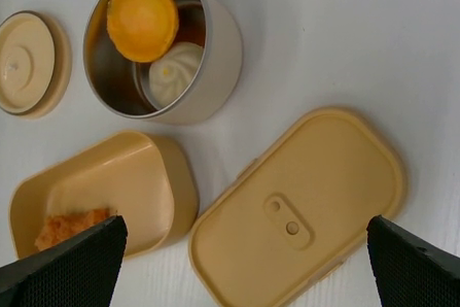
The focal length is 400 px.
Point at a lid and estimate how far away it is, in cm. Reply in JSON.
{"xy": [296, 211], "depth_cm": 30.7}
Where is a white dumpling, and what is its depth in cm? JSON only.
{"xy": [173, 71], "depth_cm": 31.1}
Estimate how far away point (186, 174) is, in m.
0.340
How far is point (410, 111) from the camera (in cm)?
28.1
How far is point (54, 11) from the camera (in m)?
0.420
